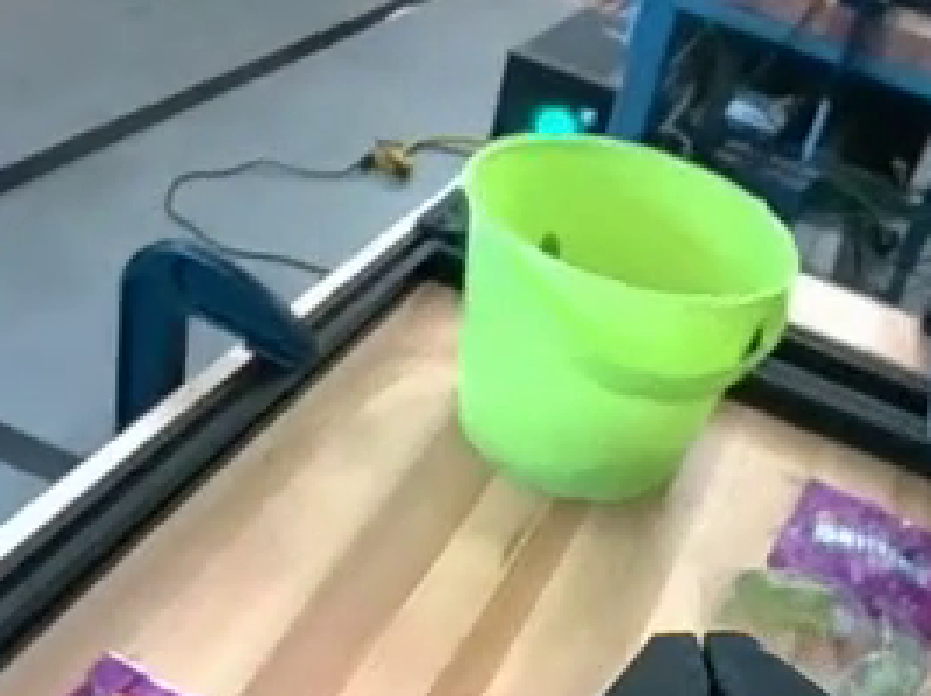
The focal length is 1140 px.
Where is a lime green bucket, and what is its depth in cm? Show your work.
Location: (617, 313)
Opposite edges: (463, 271), (746, 372)
Size in the image = √((746 - 463)² + (372 - 271)²) = 300 px
Actual size ≈ 12.4 cm
Distance from the camera = focal length × actual size / size in the image = 1140 × 12.4 / 300 = 47.1 cm
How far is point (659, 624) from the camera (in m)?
0.459
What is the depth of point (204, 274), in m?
0.497
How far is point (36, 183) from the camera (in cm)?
229.0
